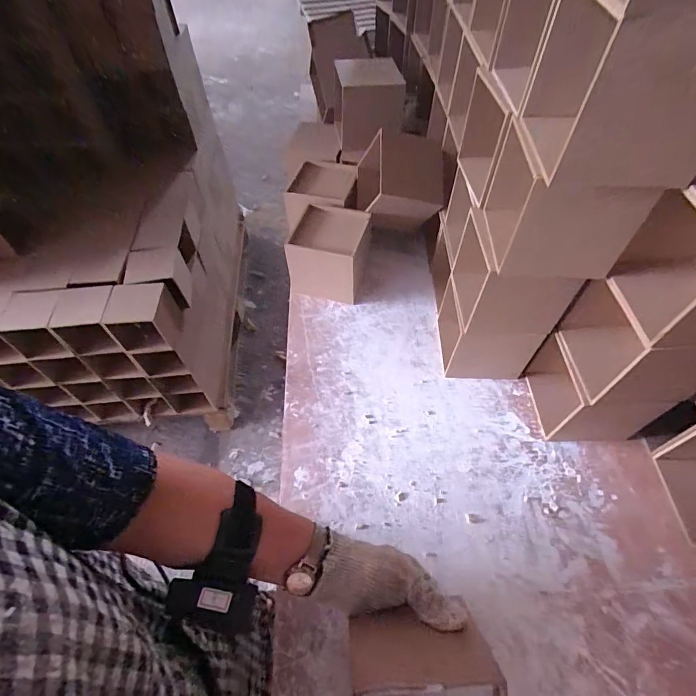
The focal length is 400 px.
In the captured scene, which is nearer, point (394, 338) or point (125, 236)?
point (394, 338)

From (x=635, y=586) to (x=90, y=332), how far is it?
105.4 cm

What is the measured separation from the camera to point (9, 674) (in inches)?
6.36

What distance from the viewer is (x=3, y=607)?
6.72 inches

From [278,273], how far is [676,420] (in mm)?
1539

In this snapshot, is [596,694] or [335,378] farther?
[335,378]

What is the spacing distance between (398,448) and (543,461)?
0.629 feet

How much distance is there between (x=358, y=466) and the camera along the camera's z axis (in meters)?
0.530

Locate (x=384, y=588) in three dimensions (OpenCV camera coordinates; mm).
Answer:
(33, 216, 364)

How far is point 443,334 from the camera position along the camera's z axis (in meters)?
0.679

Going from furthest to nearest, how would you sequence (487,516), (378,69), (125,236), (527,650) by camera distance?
1. (125,236)
2. (378,69)
3. (487,516)
4. (527,650)

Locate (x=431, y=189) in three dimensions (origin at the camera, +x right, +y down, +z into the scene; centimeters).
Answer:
(14.8, -28.0, 71.5)

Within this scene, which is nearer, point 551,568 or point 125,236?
point 551,568

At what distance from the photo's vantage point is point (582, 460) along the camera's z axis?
534mm

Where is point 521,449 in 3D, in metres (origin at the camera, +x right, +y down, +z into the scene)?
(0.233, 0.136, 0.544)

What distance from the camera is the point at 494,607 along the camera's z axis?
1.444ft

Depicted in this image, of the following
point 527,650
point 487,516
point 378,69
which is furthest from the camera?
point 378,69

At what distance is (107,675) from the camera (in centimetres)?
21.8

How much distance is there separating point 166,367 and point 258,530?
771 millimetres

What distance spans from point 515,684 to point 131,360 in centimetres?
95.2

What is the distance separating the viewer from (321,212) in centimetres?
69.2

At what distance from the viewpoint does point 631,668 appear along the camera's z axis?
1.349 ft

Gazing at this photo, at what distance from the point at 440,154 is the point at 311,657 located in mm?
708
